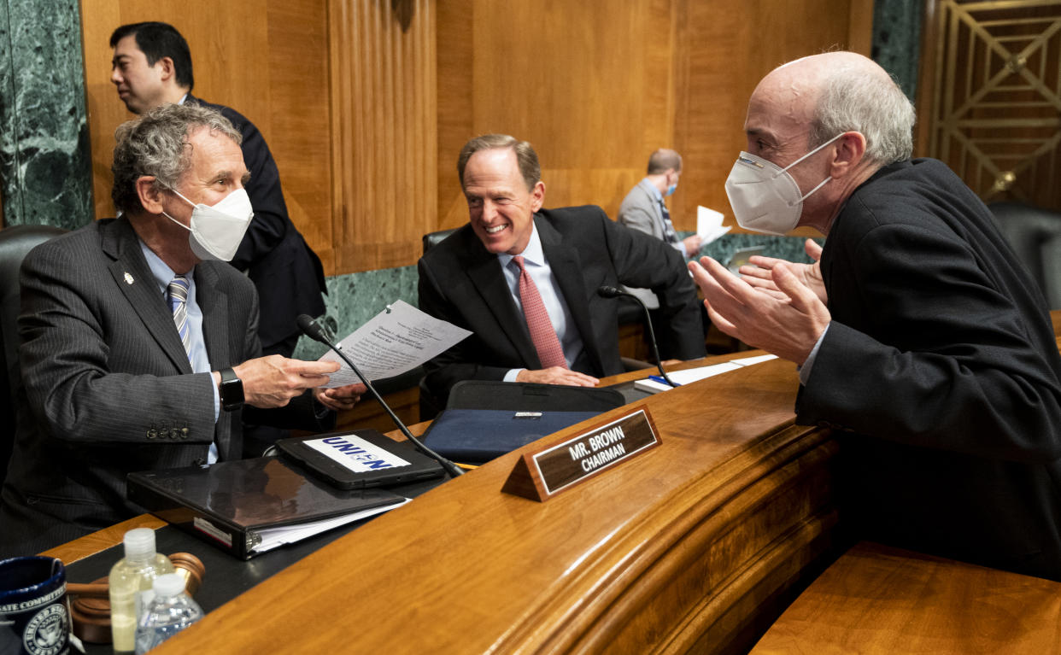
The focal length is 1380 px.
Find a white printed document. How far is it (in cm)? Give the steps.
Location: (393, 343)
Edges: (319, 360), (461, 328)
Span in the image = √((461 − 319)² + (360 − 328)²) = 146 px
Real span ≈ 25.5 cm
Depth = focal length × real span / span in the image = 1380 × 25.5 / 146 = 241.0 cm
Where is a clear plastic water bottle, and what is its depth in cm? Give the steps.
Location: (134, 585)
Edges: (117, 652), (148, 528)
Span in the image = √((148 − 117)² + (652 − 528)²) = 128 px
Real span ≈ 14.7 cm
Depth = focal length × real span / span in the image = 1380 × 14.7 / 128 = 158.5 cm
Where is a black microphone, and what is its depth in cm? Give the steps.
Location: (327, 342)
Edges: (299, 313), (454, 477)
Span in the image = √((454 − 299)² + (477 − 313)²) = 226 px
Real span ≈ 36.1 cm
Depth = focal length × real span / span in the image = 1380 × 36.1 / 226 = 220.4 cm
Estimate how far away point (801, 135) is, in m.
2.178
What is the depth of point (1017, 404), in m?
1.794
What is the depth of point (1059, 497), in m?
1.935
